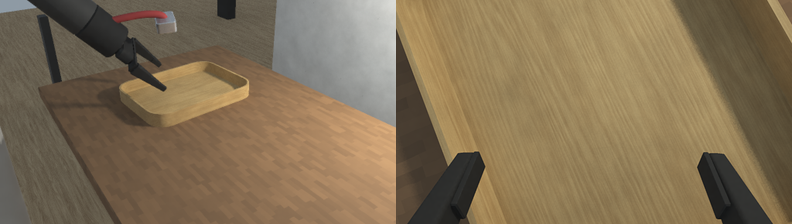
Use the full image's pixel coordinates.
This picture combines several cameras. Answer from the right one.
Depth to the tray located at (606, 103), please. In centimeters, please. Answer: 16.4
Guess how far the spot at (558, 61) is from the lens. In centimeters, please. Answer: 17.0
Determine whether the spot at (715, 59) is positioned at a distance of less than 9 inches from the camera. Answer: yes
